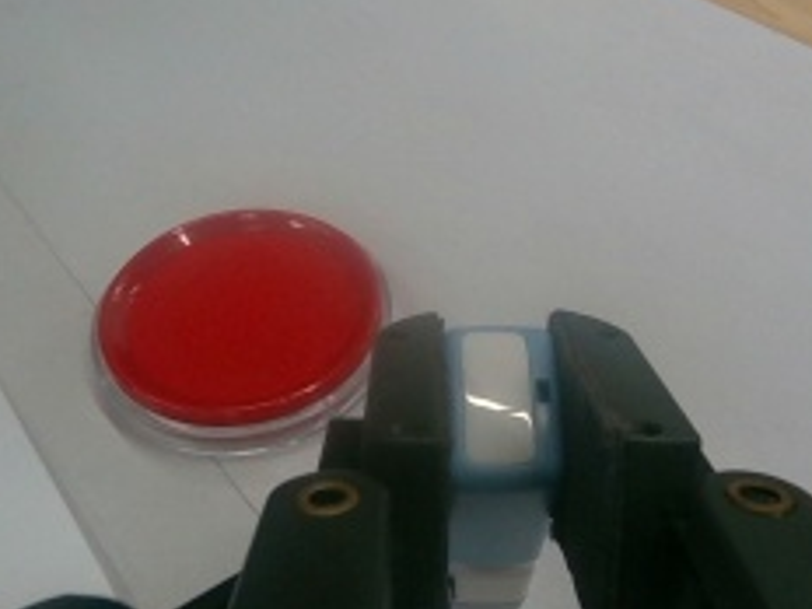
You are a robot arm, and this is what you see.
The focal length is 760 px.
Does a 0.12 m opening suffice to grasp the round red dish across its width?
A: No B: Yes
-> B: Yes
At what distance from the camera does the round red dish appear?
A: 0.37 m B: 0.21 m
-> B: 0.21 m
